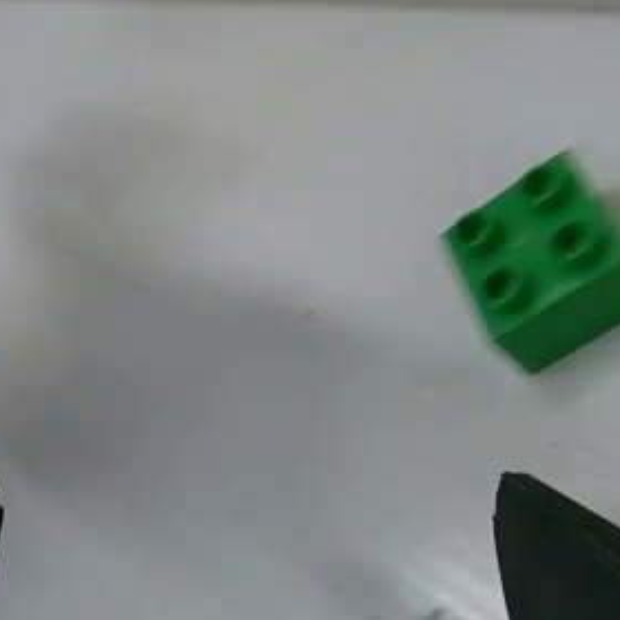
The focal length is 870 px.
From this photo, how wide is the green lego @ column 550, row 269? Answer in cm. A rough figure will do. 3 centimetres, roughly.
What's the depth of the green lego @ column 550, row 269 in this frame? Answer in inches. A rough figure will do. Roughly 7 inches.
